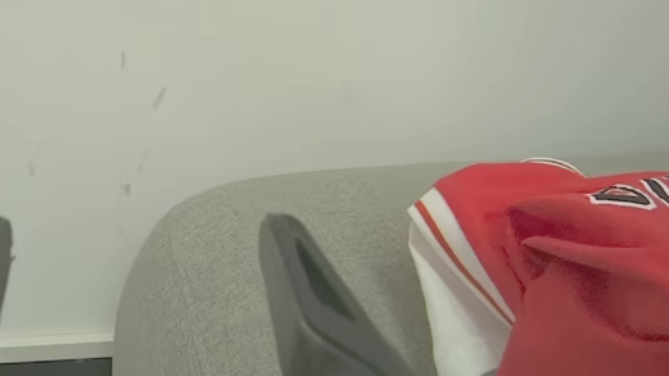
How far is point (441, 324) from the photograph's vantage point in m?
0.285

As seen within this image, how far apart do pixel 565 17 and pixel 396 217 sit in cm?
33.0

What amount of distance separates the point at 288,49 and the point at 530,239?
35.9cm

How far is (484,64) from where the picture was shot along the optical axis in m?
0.637

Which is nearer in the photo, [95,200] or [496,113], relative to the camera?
[95,200]

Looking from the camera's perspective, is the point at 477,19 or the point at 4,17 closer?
the point at 4,17

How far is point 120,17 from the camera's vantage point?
0.511 meters

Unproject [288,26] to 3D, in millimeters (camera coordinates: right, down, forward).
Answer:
(-40, -141, 562)

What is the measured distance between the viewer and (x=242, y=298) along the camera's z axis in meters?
0.339

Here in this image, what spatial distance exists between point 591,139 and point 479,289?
474mm

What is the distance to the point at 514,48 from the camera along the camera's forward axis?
0.639 m

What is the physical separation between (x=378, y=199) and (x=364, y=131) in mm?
208

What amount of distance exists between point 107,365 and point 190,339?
0.397m

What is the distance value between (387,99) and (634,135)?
0.267 meters

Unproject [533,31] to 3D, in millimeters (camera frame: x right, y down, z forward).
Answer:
(173, -141, 636)

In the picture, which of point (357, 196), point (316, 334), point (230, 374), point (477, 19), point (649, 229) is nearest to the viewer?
point (316, 334)

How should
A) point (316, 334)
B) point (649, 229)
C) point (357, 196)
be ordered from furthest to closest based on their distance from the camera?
point (357, 196) → point (649, 229) → point (316, 334)

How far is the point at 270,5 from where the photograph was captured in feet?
1.799

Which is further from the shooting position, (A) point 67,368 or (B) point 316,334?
(A) point 67,368

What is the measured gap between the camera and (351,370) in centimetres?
8.0

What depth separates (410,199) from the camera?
1.426ft

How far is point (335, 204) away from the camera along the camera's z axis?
0.422m

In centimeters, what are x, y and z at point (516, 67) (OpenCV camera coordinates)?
(16.2, -11.1, 64.8)
